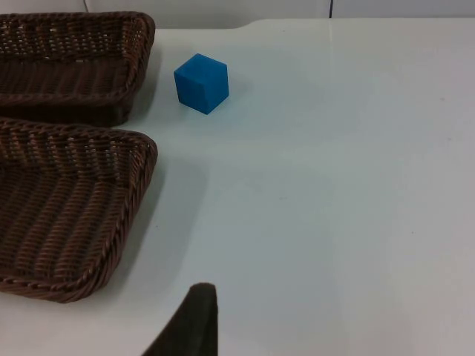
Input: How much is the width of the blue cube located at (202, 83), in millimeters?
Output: The blue cube located at (202, 83): about 77 mm.
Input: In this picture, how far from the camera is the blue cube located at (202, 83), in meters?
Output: Looks like 0.551 m.
